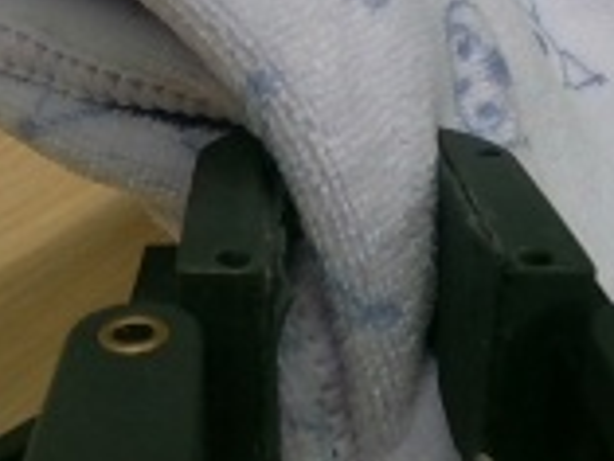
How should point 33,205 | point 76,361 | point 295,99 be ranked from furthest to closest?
point 33,205 → point 295,99 → point 76,361

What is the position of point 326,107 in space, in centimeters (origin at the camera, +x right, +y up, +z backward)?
(0.2, 1.3, -8.8)

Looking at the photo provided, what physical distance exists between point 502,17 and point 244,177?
59 mm

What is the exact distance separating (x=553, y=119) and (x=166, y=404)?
8.9 centimetres

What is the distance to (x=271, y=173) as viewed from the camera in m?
0.09

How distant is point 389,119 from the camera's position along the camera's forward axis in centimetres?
9.3

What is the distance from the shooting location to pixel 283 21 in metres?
0.09

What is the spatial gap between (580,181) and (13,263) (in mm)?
156

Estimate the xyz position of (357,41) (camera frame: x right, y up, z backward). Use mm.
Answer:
(6, 21, -93)

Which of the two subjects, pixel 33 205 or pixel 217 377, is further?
pixel 33 205

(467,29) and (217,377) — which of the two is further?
(467,29)

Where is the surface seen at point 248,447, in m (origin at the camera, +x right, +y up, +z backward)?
(-0.006, -0.020, -0.081)

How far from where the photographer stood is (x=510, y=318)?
0.252 ft

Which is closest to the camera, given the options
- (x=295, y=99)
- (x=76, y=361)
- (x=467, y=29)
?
(x=76, y=361)

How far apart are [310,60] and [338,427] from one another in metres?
0.04

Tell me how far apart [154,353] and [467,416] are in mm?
35

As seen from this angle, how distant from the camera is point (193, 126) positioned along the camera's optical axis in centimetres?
10.7

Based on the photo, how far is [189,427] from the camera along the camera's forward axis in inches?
2.38

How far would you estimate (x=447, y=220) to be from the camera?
9.0 centimetres

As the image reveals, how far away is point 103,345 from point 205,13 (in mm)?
37

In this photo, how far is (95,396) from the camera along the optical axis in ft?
0.21

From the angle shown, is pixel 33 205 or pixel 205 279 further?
pixel 33 205

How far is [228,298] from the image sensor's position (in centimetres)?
7.5
